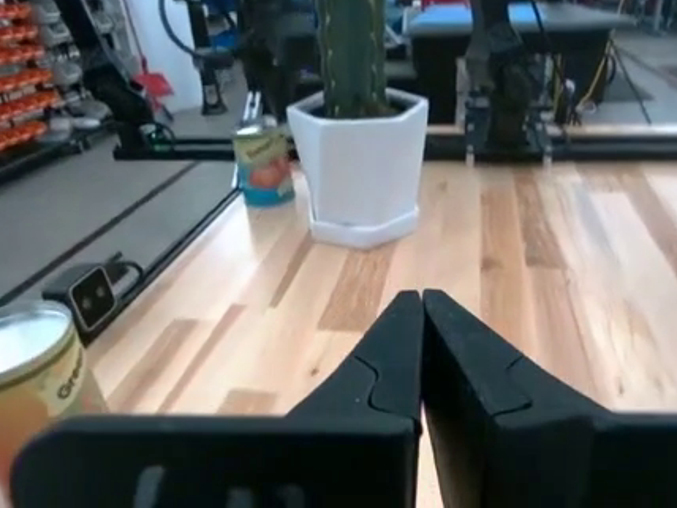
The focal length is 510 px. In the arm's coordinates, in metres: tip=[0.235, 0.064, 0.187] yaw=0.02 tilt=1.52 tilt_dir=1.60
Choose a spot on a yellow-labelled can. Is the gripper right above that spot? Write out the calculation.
Yellow-labelled can: at (7, 374)
Spot straight below the gripper: below the image
Offset right in the image: about -0.204 m
Offset up in the image: about 0.110 m
Image right, in the arm's axes = (cos(yaw), sin(yaw)) = (cos(0.02), sin(0.02)) = (1.000, 0.020)
Image up, in the arm's axes = (-sin(yaw), cos(yaw)) = (-0.020, 1.000)
Move = offset right * image right + offset up * image up = -0.204 * (1.000, 0.020) + 0.110 * (-0.020, 1.000) = (-0.206, 0.106) m
Target = tip + move = (0.235, 0.064) + (-0.206, 0.106) = (0.029, 0.170) m
Distance to move = sqrt((-0.206)^2 + 0.106^2) = 0.232 m
Lined up (within 0.02 m)? 0.232 >= 0.02, so no
